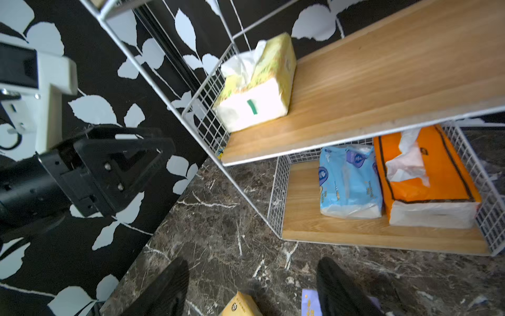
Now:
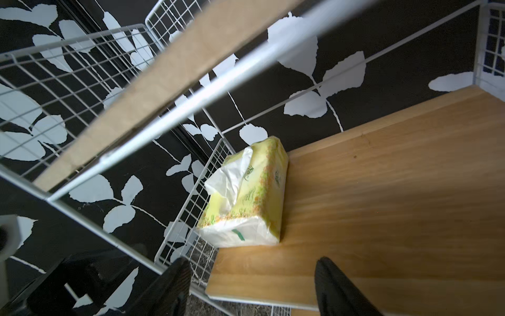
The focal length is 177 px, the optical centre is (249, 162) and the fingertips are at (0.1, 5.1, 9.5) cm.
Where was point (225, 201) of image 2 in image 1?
[240, 80]
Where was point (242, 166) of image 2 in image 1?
[256, 56]
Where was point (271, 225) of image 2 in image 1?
[282, 94]
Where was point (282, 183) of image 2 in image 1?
[291, 74]
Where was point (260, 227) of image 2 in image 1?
[273, 91]
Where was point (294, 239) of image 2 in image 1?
[299, 110]
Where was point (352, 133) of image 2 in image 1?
[359, 33]
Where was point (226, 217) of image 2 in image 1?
[243, 90]
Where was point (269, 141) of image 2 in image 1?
[281, 35]
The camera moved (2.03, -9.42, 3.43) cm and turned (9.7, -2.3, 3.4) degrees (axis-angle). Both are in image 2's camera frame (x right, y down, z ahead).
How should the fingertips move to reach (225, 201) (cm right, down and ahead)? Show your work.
In image 1: (240, 80)
Lens distortion: small, but non-square pixels can throw off triangulation
Depth by eye ≈ 19.2 cm
Right of the camera ≈ -2.7 cm
Down from the camera ≈ 3.9 cm
From the fingertips = (right, down, depth) - fingertips = (-2.7, 3.9, 19.2) - (0.1, 5.1, 9.5) = (-2.8, -1.2, 9.7) cm
Between the fingers? no
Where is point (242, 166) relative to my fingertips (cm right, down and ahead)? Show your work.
In image 1: (256, 56)
Lens distortion: small, but non-square pixels can throw off triangulation
Depth by eye ≈ 21.2 cm
Right of the camera = (x - centre x) * depth / focal length = (242 - 249) * 21.2 / 177 = -0.8 cm
Down from the camera = (y - centre y) * depth / focal length = (166 - 162) * 21.2 / 177 = 0.5 cm
From the fingertips = (right, down, depth) - fingertips = (-0.8, 0.5, 21.2) - (0.1, 5.1, 9.5) = (-0.9, -4.6, 11.7) cm
Between the fingers? no
